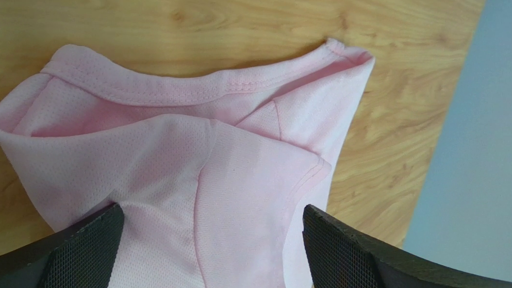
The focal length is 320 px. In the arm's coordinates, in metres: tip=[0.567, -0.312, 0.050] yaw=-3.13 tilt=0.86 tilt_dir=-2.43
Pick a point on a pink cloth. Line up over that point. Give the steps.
Pink cloth: at (206, 150)
Spot straight below the gripper: (187, 195)
Gap right in the picture ≈ 0.013 m
Gap up in the picture ≈ 0.022 m
Picture right, in the arm's axes = (cos(yaw), sin(yaw)) = (cos(-3.13), sin(-3.13)) = (-1.000, -0.012)
Picture up, in the arm's axes = (-sin(yaw), cos(yaw)) = (0.012, -1.000)
Move = gap right · picture right + gap up · picture up = 0.013 · (-1.000, -0.012) + 0.022 · (0.012, -1.000) = (-0.013, -0.022) m
New position = tip + move = (0.567, -0.312) + (-0.013, -0.022) = (0.554, -0.334) m
Length of the move = √((-0.013)² + (-0.022)²) = 0.026 m
Lined up before the move (within 0.02 m)? 0.026 ≥ 0.02, so no
